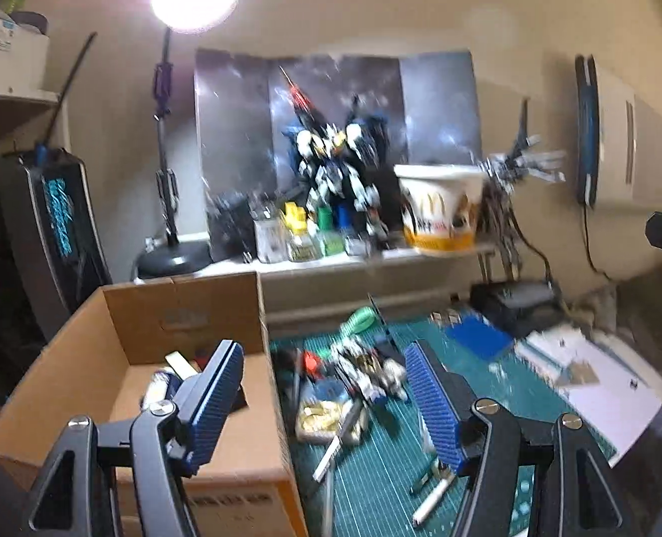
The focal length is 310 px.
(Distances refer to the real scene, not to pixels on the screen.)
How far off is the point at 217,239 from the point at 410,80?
50.8 cm

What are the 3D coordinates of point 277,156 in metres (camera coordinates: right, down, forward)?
(-0.102, -0.217, 0.567)

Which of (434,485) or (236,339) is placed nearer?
(434,485)

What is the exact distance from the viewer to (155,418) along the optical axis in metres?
0.067

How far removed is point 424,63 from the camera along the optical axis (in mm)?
527

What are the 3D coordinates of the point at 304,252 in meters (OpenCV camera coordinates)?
(-0.042, -0.025, 0.489)

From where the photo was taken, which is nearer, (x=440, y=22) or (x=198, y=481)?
(x=198, y=481)

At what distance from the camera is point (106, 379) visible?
352 mm

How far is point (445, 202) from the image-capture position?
0.463 meters

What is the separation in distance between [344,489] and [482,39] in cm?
94.6

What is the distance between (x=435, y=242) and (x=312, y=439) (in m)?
0.358

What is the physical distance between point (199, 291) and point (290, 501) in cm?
34.8

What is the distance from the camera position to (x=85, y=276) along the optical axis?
16.31 inches

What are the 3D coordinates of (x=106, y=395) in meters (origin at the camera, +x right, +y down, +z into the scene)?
(-0.328, 0.187, 0.339)

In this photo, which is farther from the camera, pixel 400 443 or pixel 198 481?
pixel 400 443

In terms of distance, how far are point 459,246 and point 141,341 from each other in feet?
1.835

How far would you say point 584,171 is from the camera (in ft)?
2.264

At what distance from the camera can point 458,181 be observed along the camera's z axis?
446 millimetres

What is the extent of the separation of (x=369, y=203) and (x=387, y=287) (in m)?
0.234

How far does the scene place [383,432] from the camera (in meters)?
0.339

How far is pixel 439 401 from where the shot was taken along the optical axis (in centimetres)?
8.1

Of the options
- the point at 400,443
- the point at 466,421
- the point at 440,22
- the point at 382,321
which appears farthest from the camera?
the point at 440,22

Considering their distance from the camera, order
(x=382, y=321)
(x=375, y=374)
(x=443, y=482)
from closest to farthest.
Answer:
1. (x=443, y=482)
2. (x=375, y=374)
3. (x=382, y=321)
